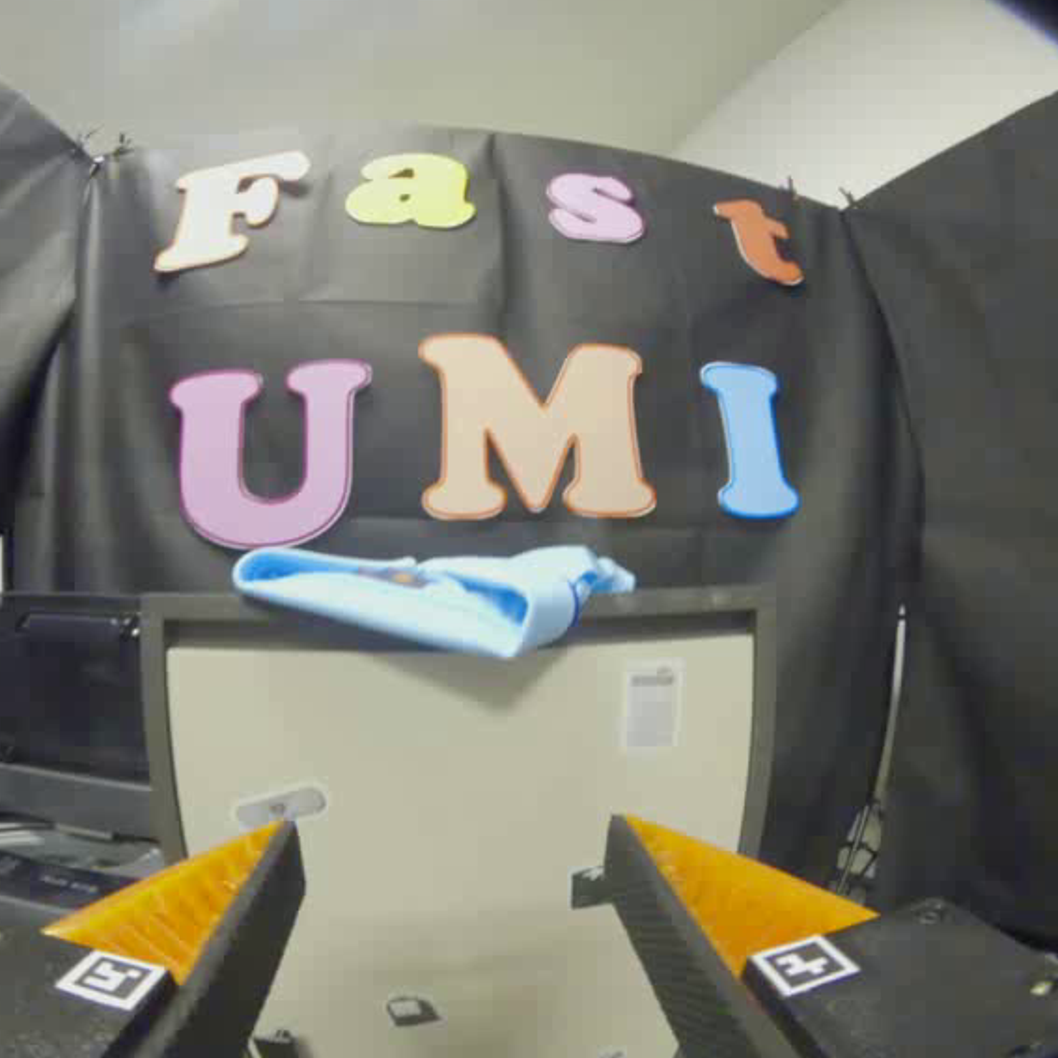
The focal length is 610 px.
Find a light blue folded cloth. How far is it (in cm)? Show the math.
Location: (435, 596)
Opposite edges: (264, 603), (588, 601)
Size in pixels = sqrt((588 - 264)**2 + (603 - 601)**2) = 324 px
True size ~ 16.8 cm
Distance from the camera = focal length * true size / size in pixels = 610 * 16.8 / 324 = 31.6 cm
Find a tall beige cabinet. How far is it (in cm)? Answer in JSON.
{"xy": [450, 812], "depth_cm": 31.5}
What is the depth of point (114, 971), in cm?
6.1
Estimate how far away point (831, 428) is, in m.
0.918
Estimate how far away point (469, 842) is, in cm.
31.6
